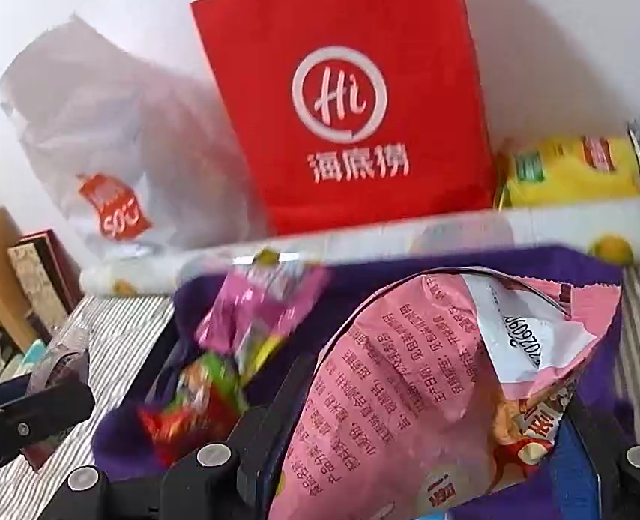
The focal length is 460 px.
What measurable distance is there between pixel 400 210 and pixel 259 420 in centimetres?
34.0

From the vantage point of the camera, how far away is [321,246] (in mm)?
400

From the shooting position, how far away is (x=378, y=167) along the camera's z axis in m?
0.395

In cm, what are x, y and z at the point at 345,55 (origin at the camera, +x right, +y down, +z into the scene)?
(1.4, -16.1, 34.2)

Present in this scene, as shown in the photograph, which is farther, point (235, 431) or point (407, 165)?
point (407, 165)

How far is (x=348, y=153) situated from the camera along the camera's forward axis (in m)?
0.398

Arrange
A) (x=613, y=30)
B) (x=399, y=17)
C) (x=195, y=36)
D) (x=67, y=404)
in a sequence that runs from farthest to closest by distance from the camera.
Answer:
(x=195, y=36) > (x=613, y=30) > (x=399, y=17) > (x=67, y=404)

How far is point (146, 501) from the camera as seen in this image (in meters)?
0.076

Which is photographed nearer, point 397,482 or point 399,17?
point 397,482

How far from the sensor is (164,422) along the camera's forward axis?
0.282 meters

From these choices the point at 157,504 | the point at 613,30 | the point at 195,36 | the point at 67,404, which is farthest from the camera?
the point at 195,36

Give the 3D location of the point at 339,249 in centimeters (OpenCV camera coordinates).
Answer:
(1.7, -0.9, 39.1)

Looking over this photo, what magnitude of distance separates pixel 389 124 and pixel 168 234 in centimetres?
26.3

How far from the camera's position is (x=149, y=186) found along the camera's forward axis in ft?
1.459

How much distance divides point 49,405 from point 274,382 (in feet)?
0.646

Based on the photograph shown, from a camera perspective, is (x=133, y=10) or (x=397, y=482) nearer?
(x=397, y=482)

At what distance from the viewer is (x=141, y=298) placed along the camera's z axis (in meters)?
0.518

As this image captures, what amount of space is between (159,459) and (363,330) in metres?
0.262

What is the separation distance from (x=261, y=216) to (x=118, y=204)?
0.166 metres

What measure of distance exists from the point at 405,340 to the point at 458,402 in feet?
0.053

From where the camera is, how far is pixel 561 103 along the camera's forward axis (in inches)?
16.46

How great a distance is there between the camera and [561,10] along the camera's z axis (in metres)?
0.363

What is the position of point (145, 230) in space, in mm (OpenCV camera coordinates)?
(-194, -31, 483)
